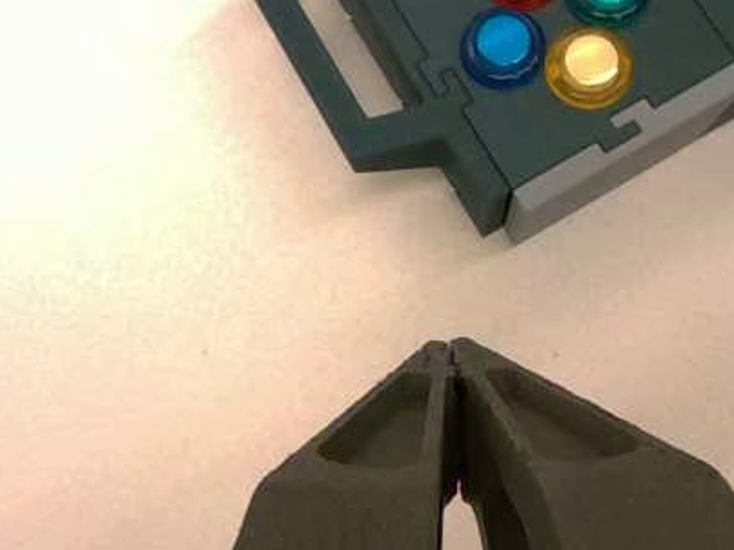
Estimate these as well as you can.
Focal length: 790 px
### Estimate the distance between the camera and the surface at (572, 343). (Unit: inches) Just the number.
14.3

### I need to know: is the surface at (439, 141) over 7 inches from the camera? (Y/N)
Y

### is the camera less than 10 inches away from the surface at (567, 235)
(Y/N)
N

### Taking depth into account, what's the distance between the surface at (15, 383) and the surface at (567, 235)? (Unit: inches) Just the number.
10.8

